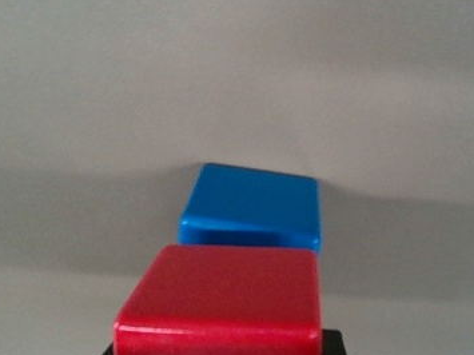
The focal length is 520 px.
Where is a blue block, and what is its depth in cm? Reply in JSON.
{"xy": [241, 207], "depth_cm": 19.4}
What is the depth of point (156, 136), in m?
0.217
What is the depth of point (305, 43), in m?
0.198
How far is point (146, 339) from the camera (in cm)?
12.5
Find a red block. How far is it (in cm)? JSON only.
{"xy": [219, 331], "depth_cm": 12.4}
